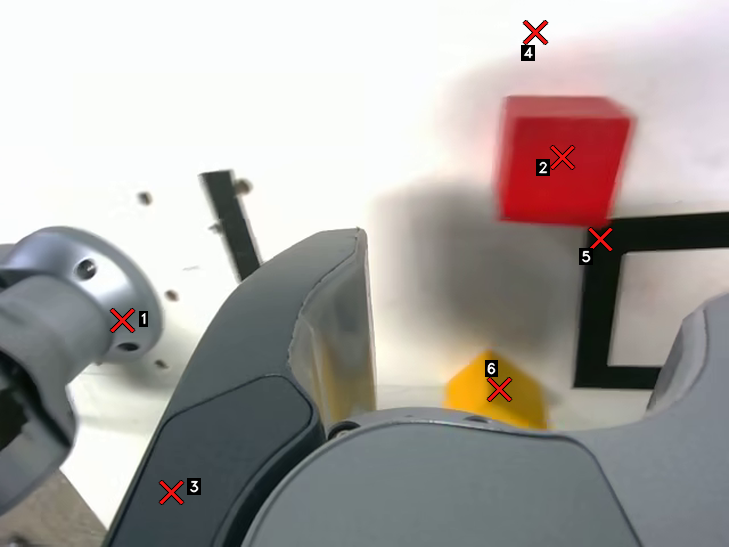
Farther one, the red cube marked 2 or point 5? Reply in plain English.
Of the red cube marked 2 and point 5, the more distant from the viewpoint is point 5.
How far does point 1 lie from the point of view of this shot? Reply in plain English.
Relative to the camera, point 1 sits at a depth of 28.3 cm.
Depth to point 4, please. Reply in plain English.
In camera coordinates, point 4 has a depth of 17.2 cm.
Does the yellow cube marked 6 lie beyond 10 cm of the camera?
yes
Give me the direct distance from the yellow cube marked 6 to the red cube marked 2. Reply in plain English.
The actual distance between the yellow cube marked 6 and the red cube marked 2 is close to 13.2 cm.
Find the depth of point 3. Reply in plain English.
Looking through the camera, point 3 is about 6.0 cm away.
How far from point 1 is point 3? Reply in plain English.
The straight-line distance between point 3 and point 1 is 25.6 cm.
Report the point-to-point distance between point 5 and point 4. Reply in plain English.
Measured in 3D, the distance from point 5 to point 4 is 9.7 cm.
